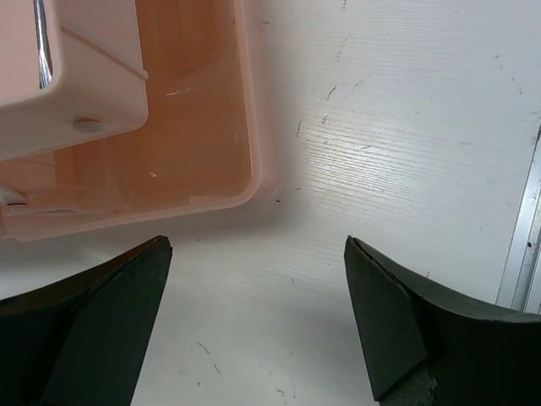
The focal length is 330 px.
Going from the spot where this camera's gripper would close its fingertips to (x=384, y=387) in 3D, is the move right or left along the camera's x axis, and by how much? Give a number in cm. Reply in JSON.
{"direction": "right", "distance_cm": 4.1}

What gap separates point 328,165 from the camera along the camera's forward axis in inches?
11.80

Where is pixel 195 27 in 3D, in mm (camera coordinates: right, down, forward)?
(-77, -186, 339)

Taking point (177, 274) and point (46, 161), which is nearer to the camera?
point (46, 161)

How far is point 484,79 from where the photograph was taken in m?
0.267

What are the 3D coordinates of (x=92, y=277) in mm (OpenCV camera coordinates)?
(-51, 20, 95)

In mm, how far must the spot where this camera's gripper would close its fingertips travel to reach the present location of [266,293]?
173

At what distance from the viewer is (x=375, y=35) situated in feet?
0.960

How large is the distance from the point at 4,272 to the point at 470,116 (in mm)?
526

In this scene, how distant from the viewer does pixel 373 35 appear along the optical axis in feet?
0.962

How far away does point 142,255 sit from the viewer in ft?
0.386

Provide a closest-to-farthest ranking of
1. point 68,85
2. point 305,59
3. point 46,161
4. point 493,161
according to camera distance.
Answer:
point 68,85, point 46,161, point 493,161, point 305,59

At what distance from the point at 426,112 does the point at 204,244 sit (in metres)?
0.236

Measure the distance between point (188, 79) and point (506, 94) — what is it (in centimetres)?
28.8

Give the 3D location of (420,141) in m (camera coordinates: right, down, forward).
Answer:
(0.127, -0.056, 0.279)

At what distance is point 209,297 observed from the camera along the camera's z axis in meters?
0.325

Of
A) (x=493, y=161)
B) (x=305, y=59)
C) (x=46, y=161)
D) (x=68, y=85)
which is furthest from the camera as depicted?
(x=305, y=59)

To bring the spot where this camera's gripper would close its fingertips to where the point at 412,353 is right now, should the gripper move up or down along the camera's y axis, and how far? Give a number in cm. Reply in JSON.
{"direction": "down", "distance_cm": 1.9}

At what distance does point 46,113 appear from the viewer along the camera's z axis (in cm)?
10.3

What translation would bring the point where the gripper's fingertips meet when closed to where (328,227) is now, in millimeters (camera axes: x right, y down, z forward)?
(58, 1, 148)

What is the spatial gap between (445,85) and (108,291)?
0.294m

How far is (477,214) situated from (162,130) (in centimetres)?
30.4

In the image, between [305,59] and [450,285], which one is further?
[305,59]

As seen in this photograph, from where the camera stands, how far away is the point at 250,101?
321mm

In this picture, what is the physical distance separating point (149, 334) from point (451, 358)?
10.2cm

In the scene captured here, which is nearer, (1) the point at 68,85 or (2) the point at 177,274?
(1) the point at 68,85

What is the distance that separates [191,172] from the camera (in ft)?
1.103
